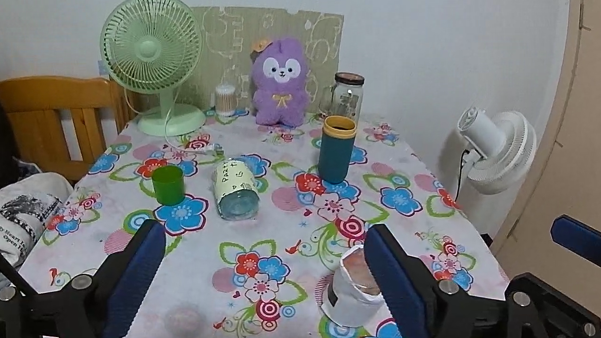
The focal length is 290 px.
(1) A bar sliding in from the right side of the image would reach which one last, the white fan or the teal tumbler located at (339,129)?
(A) the white fan (B) the teal tumbler
Solution: (B) the teal tumbler
(2) Suppose a toy car drives from the white fan straight to the photo's right side. Does it have to cross the middle of the photo?
(A) no (B) yes
Solution: (A) no
